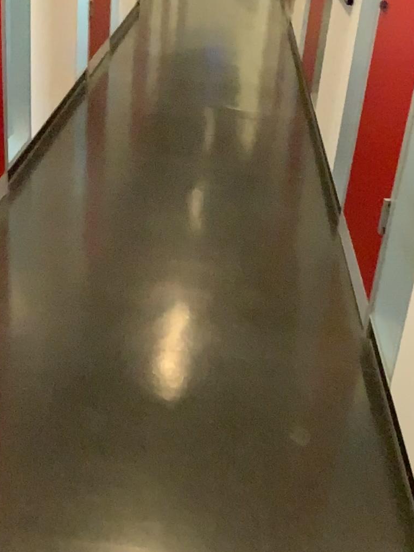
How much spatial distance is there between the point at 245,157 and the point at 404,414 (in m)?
2.66

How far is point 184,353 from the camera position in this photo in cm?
280

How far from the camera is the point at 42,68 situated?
14.9ft

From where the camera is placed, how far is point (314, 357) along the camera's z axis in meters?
2.84

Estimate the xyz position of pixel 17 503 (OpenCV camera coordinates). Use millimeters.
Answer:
(-454, 547, 2081)

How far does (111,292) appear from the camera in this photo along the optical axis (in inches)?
123

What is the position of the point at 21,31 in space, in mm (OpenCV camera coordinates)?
(-814, -1073, 3912)

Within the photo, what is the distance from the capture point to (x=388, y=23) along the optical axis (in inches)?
124

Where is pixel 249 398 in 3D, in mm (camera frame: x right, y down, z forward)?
(129, 369, 2598)

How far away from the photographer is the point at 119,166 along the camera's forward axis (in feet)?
14.5

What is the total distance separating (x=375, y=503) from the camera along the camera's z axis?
86.3 inches

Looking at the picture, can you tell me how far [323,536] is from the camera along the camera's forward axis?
208cm

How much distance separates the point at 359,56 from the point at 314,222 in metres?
0.83

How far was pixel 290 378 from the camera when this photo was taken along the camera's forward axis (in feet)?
8.92

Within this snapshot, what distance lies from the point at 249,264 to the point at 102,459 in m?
1.40
